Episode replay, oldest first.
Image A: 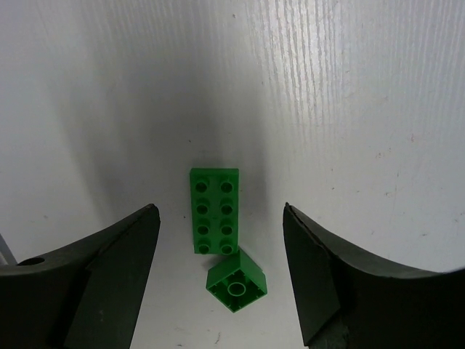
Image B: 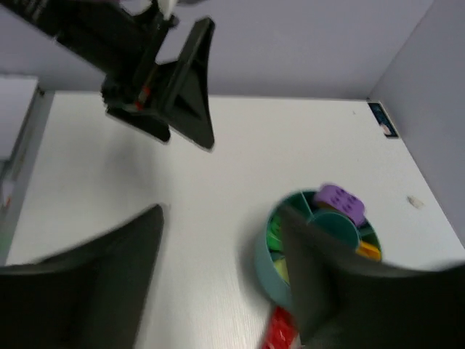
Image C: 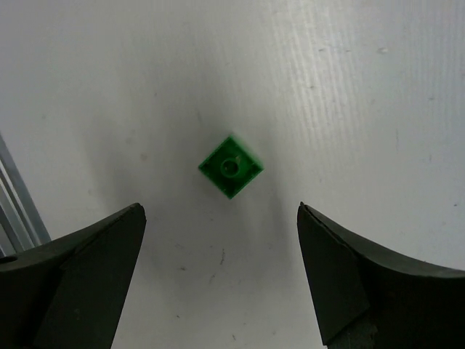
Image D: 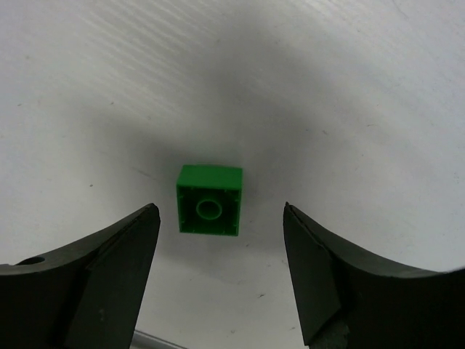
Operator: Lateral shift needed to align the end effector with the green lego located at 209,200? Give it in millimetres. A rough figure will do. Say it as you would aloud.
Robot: Five millimetres to the left
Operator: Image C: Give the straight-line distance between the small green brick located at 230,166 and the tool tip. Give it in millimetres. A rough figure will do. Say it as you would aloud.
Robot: Forty-nine millimetres
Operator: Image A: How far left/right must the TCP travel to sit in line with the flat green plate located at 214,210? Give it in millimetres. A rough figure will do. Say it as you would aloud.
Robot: Six millimetres to the left
